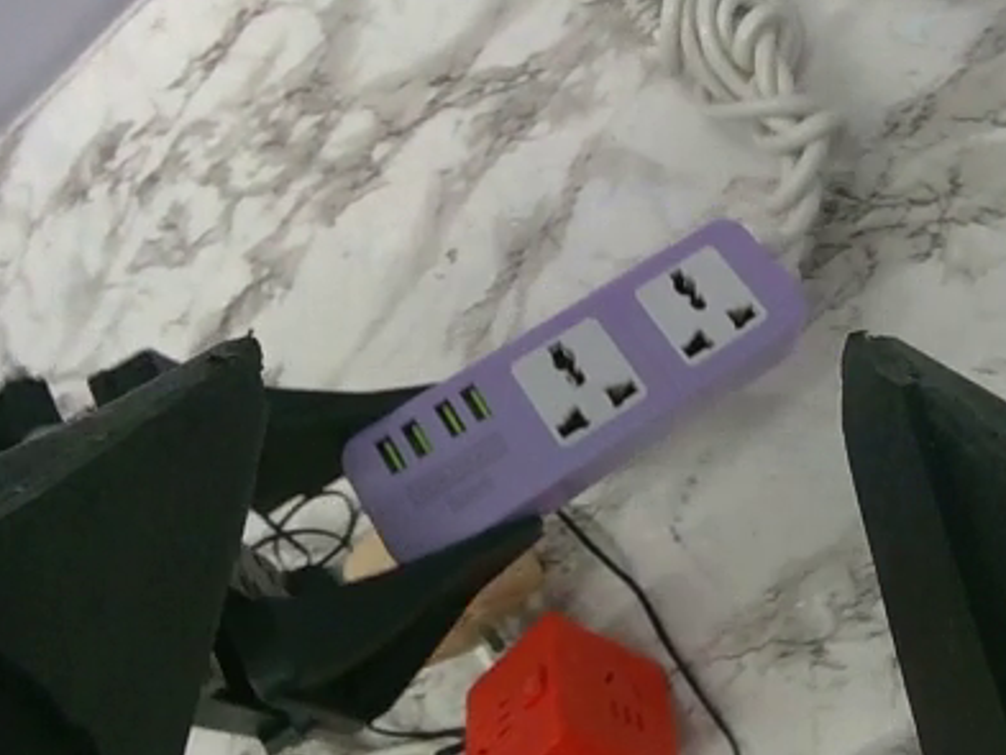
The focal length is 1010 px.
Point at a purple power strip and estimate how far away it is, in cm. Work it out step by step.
Position in the image: (500, 444)
Endpoints: (373, 519), (787, 274)
Span in pixels = sqrt((787 - 373)^2 + (519 - 274)^2) = 481 px
Real span: about 15.8 cm
Depth = focal length * real span / span in pixels = 1010 * 15.8 / 481 = 33.2 cm
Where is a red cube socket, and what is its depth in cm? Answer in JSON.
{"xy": [574, 746], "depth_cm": 35.3}
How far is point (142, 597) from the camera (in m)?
0.11
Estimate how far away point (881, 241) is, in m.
0.39
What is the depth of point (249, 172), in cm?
59.8
